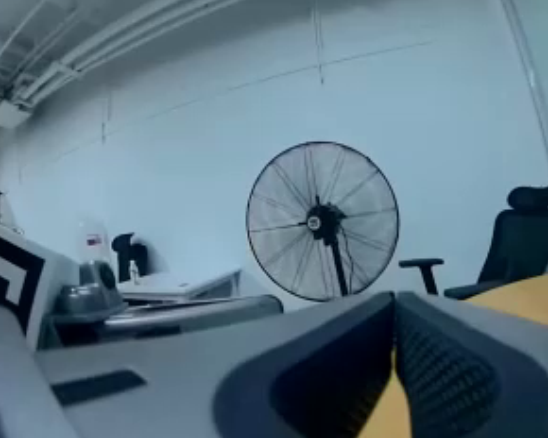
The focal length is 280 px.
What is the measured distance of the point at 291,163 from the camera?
1417mm

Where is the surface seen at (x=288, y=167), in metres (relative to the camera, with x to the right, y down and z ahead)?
(0.063, -0.252, 1.426)

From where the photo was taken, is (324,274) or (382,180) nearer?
(382,180)

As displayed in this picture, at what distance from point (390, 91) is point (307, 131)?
2.167ft

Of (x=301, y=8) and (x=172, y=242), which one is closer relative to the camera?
(x=301, y=8)

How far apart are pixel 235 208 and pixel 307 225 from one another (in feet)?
3.223

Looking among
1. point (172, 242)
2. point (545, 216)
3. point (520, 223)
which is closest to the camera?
point (545, 216)

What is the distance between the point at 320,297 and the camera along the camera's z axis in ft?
4.850

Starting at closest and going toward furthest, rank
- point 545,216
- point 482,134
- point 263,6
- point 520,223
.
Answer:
point 545,216 < point 520,223 < point 482,134 < point 263,6

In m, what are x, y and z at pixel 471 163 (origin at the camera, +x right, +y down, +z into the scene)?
(1.200, -0.309, 1.440)

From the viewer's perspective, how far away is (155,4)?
195.6 centimetres

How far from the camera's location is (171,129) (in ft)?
8.504

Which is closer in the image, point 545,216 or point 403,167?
point 545,216

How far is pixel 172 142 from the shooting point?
258.3cm

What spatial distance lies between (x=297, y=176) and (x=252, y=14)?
5.694 ft

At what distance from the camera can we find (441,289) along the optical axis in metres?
1.643

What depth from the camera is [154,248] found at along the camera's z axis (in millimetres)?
2753

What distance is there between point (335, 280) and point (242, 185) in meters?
1.115

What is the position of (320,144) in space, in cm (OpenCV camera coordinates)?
(21.1, -35.7, 135.4)

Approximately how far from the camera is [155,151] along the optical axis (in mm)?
2687

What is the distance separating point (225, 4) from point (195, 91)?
786 millimetres

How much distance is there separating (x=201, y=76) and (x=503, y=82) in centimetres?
245.6

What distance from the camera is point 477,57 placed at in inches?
52.35
